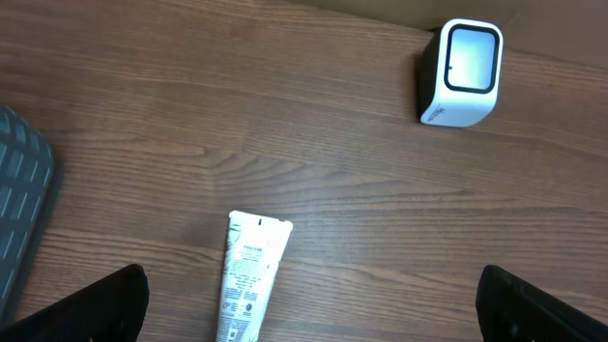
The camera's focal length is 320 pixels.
### Find the difference in distance from the camera, the surface at (497, 165) versus the surface at (196, 198). In m, please. Answer in a sentence.
Depth difference is 0.068 m.

### Could you estimate how far the surface at (312, 56) is from the camera, in m? Tell me briefly.
0.464 m.

### What's the camera depth reading for the surface at (311, 286), in m? Tell me briefly.
Depth: 0.380 m.

